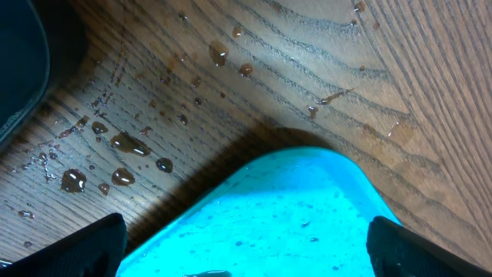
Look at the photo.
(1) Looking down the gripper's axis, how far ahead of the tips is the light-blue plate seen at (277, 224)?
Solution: 48 millimeters.
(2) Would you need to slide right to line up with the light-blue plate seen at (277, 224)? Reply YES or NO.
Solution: YES.
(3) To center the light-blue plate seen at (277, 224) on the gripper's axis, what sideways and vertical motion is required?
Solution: 21 millimeters right and 46 millimeters down.
